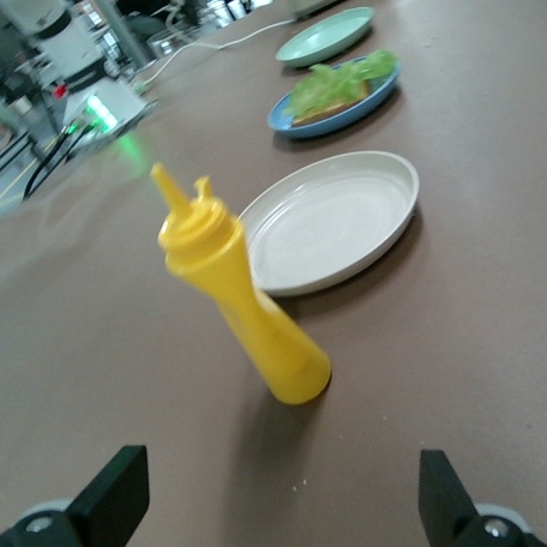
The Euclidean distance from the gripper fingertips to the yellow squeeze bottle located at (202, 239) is 11.4cm.
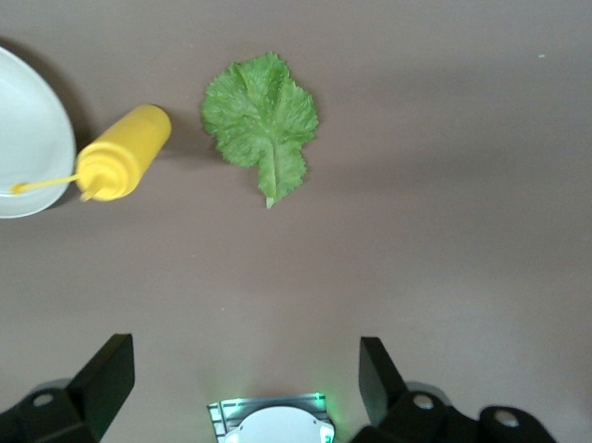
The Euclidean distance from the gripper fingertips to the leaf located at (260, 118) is 28.7cm.
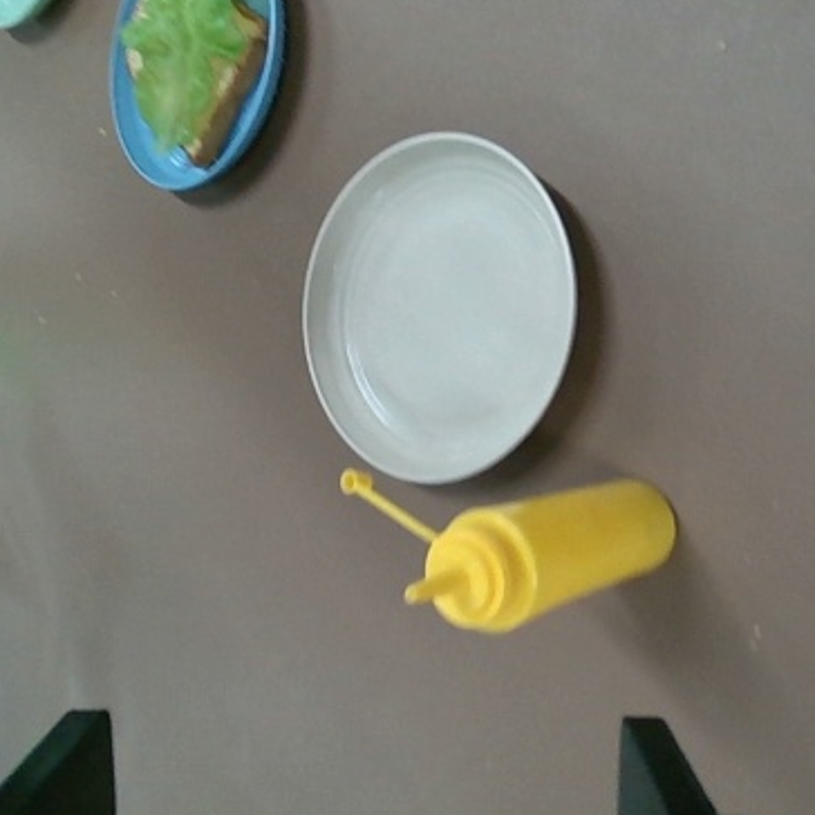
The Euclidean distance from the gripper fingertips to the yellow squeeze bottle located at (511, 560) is 16.4cm.
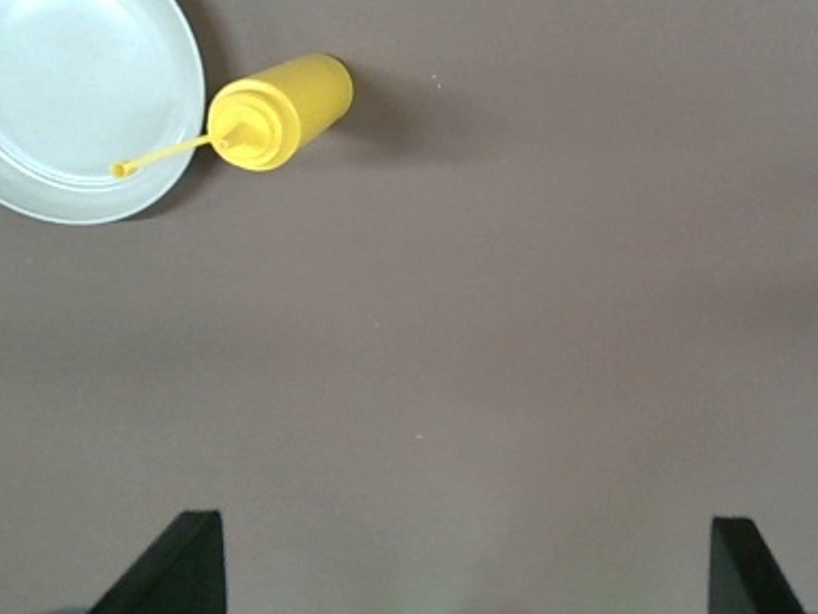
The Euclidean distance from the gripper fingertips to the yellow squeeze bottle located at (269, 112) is 30.3cm.
